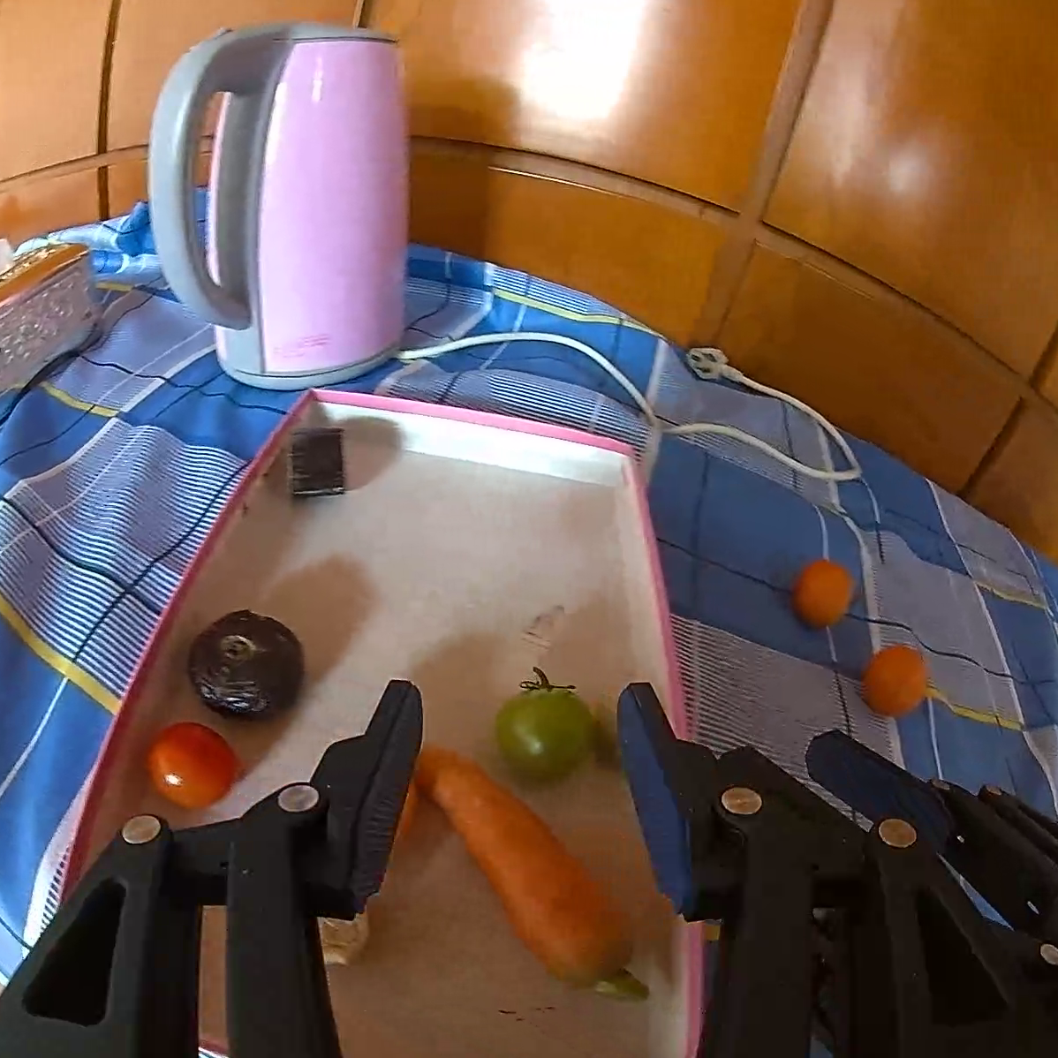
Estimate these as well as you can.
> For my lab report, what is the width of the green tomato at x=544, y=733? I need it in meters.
roughly 0.034 m
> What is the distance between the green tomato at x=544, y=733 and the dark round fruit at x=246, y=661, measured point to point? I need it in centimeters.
roughly 10.5 cm
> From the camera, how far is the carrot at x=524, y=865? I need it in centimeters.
roughly 14.0 cm
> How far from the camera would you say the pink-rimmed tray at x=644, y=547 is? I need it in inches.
roughly 9.7 in
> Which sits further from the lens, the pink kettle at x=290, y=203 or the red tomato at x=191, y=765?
the pink kettle
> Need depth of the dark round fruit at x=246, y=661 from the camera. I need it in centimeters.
roughly 17.0 cm
